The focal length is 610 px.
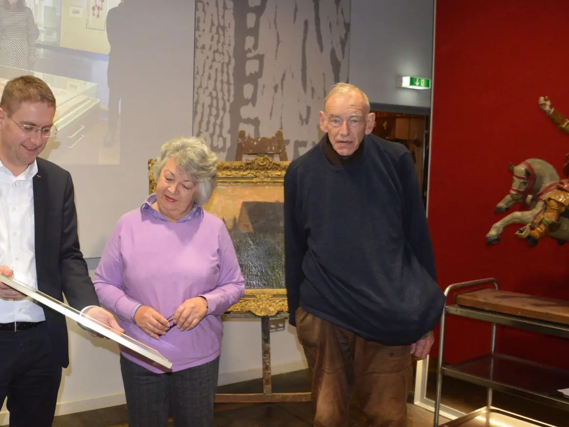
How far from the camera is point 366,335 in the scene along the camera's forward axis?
2113 millimetres

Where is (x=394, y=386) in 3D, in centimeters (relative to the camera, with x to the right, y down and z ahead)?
(38, 61, 217)

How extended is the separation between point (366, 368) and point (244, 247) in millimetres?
1519

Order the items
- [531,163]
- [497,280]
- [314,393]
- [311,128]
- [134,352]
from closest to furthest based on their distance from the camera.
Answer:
[134,352]
[314,393]
[531,163]
[497,280]
[311,128]

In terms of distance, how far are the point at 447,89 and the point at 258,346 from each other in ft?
7.10

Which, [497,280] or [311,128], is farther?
[311,128]

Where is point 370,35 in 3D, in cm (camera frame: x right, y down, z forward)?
(67, -140, 482)

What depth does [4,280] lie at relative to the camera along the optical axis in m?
1.50

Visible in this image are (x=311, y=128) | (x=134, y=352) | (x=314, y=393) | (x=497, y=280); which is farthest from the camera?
(x=311, y=128)

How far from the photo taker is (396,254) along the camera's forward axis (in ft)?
7.07

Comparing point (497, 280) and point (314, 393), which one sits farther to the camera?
point (497, 280)

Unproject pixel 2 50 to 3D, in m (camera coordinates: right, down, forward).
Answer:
(-1.51, -0.87, 3.20)

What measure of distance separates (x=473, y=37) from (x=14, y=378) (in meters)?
3.19

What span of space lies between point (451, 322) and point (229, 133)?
1.93m

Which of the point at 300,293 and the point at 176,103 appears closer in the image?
the point at 300,293

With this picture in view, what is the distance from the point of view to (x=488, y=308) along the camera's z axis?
3.03 metres

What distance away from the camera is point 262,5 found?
4.18 m

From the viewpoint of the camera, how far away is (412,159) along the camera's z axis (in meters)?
2.22

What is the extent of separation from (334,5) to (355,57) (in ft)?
1.42

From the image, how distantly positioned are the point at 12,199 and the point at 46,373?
0.55 m

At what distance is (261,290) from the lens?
3.51 metres

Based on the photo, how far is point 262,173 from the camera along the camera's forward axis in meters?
3.63

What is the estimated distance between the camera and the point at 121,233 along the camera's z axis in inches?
80.6
